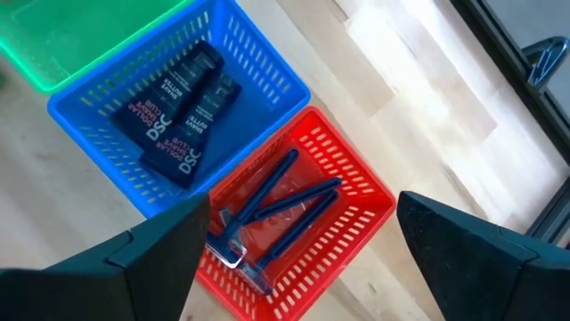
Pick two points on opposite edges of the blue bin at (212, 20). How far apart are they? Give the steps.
True span ≈ 15.2 cm
Opposite edges: (101, 168), (261, 33)
Apparent span = sqrt((261 - 101)^2 + (168 - 33)^2) = 209 px
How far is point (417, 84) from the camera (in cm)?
32.4
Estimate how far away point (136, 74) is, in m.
0.23
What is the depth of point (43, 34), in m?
0.24
